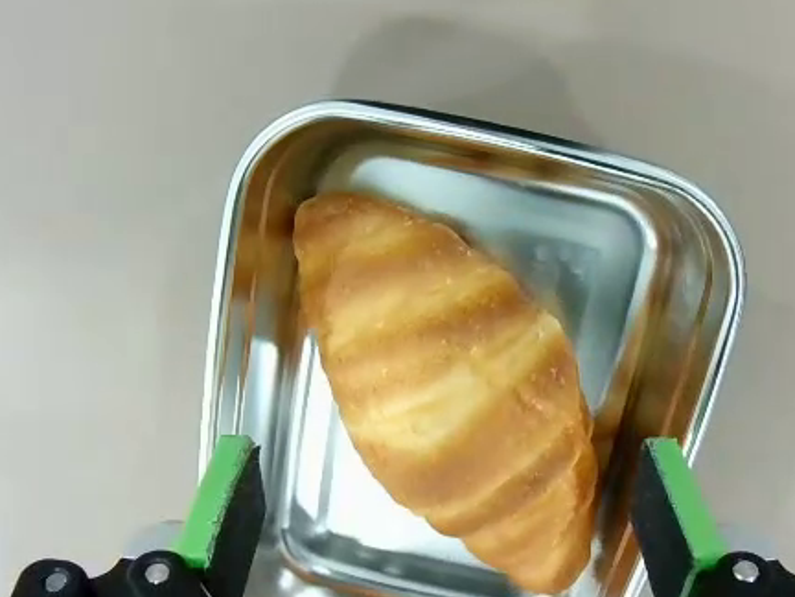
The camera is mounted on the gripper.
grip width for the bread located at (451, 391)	2.6 inches
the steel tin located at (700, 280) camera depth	6.6 inches
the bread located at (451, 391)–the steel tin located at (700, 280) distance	2.8 inches
